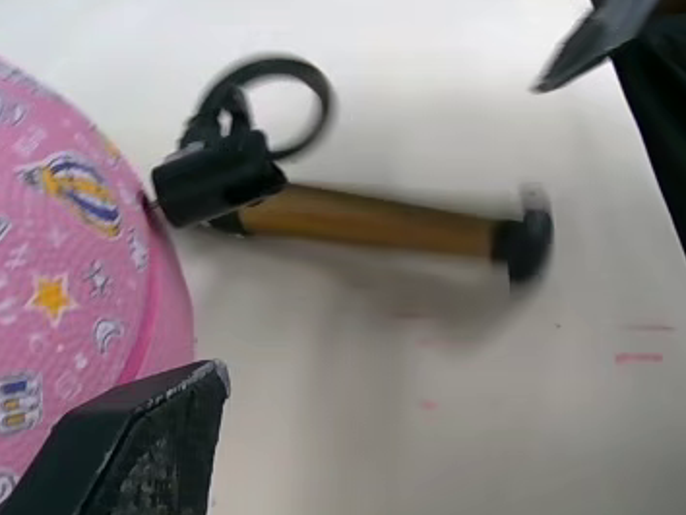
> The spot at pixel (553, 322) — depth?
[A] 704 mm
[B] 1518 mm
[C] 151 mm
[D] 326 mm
D
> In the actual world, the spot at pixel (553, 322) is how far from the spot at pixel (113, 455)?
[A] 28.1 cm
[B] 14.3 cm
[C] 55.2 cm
A
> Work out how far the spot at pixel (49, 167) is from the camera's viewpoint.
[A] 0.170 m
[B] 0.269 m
A
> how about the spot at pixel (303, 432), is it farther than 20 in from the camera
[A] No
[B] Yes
A
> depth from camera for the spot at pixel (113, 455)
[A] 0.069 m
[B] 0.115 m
A
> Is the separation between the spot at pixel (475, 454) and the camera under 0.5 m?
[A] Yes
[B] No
A
